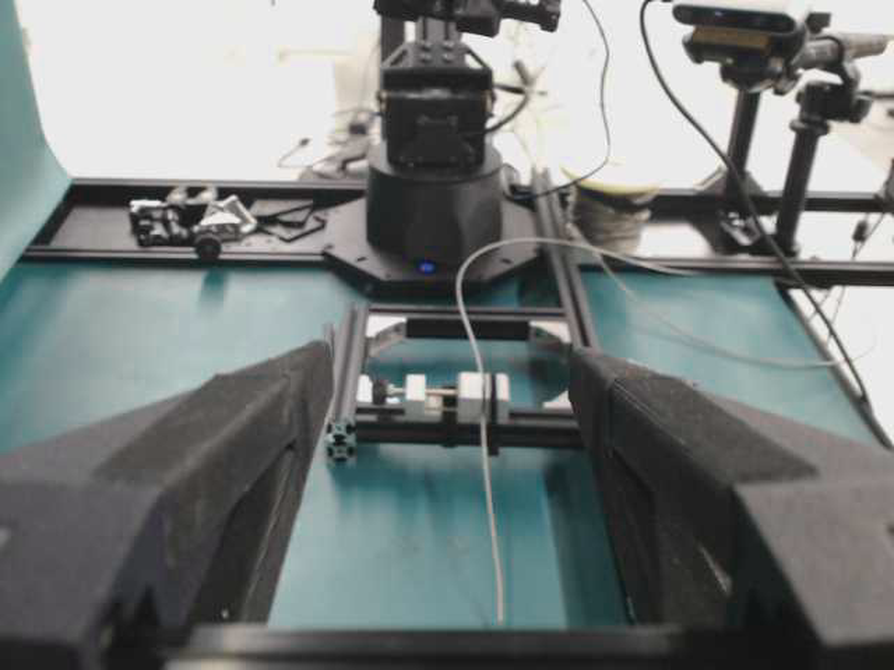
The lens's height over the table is 0.375 meters.
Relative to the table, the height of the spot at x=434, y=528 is 0.000 meters.
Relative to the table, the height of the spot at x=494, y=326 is 0.030 meters.
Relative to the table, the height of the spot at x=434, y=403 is 0.045 meters.
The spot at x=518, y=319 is 0.035 meters above the table.
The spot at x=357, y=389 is 0.038 meters above the table.
